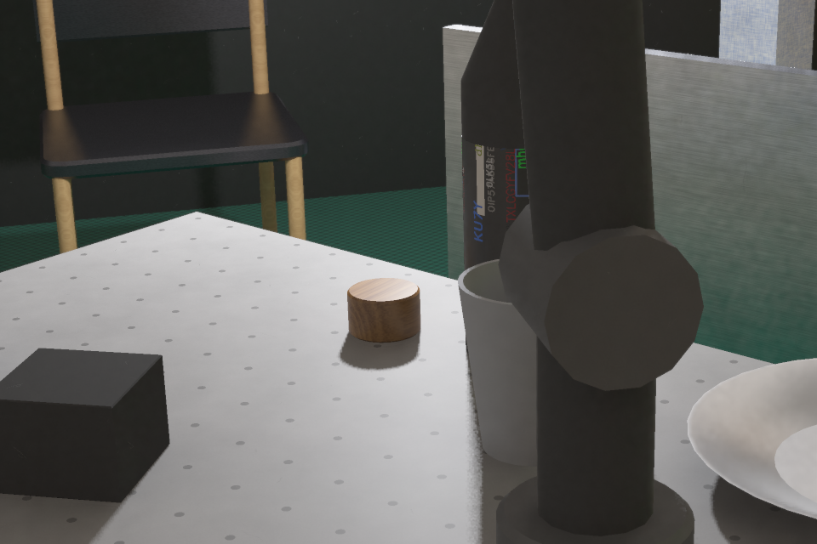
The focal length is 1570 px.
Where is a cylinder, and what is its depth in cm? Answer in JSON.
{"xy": [384, 309], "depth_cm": 108.1}
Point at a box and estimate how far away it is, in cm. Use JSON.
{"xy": [81, 423], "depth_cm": 86.2}
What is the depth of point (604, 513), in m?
0.748
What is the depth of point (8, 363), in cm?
107.5
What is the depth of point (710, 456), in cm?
85.8
